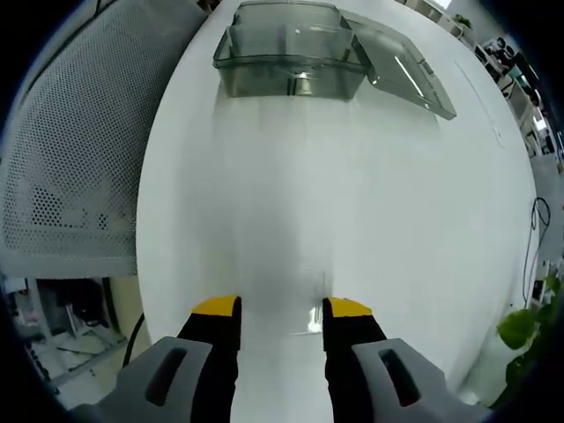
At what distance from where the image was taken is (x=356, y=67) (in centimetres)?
9.3

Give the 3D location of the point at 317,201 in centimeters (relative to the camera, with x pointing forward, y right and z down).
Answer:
(12.8, 2.4, -1.0)

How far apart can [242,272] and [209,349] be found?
0.07 meters

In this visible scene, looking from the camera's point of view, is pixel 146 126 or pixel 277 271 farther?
pixel 146 126

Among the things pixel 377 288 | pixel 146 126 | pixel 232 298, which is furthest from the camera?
pixel 146 126

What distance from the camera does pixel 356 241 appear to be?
4.91 inches

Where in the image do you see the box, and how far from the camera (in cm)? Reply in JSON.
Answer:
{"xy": [291, 62], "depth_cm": 9.5}

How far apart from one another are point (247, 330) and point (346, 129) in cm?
17.4

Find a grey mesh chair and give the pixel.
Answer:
(71, 132)

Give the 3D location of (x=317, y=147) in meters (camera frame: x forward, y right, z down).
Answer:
(0.133, 0.026, -0.051)

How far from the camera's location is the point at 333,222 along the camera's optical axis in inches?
4.97

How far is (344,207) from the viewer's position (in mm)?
127

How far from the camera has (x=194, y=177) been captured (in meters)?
0.13

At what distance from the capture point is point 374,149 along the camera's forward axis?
0.13 m

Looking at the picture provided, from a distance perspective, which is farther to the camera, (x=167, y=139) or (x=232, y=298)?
(x=167, y=139)

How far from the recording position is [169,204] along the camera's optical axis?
0.13 m

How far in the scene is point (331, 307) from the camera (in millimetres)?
90

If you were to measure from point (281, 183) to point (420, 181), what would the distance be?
0.407 ft

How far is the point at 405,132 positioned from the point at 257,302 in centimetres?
19.5
